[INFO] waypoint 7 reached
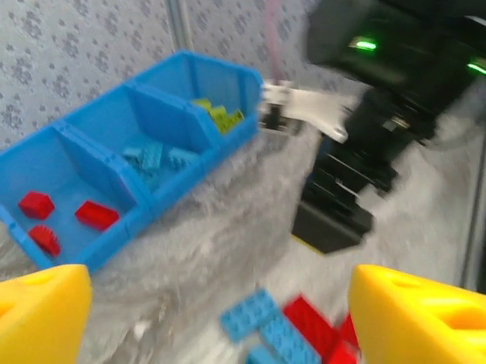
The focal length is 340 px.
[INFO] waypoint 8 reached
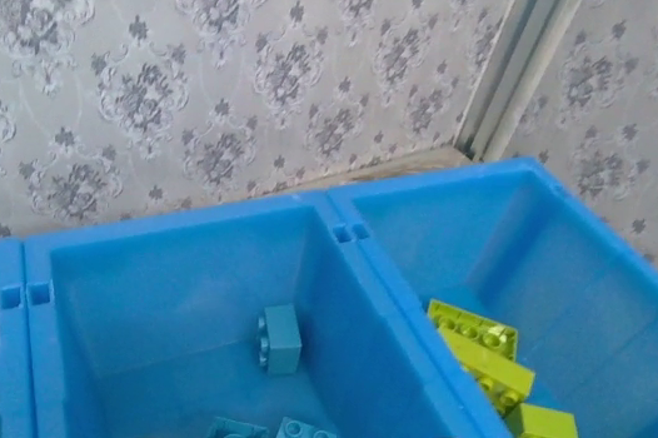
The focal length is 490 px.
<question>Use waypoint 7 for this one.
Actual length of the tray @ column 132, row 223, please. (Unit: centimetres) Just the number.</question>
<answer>45.3</answer>
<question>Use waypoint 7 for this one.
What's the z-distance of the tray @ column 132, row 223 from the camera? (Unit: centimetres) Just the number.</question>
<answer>47.3</answer>
